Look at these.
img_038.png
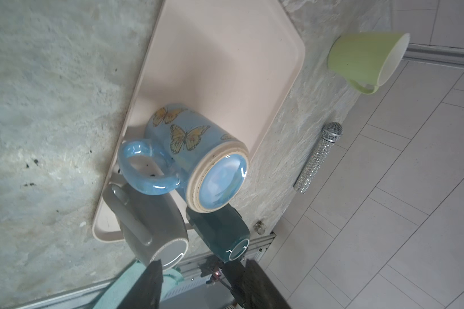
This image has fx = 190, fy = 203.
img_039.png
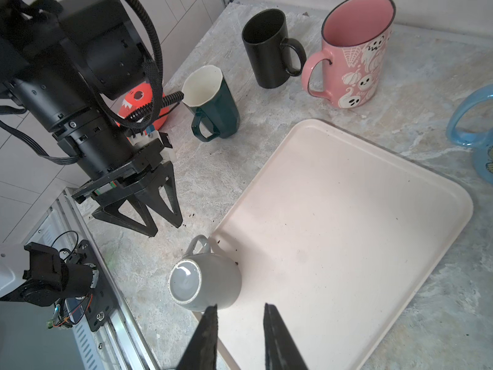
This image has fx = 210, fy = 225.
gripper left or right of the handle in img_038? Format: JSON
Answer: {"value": "right"}
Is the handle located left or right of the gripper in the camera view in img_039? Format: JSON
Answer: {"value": "right"}
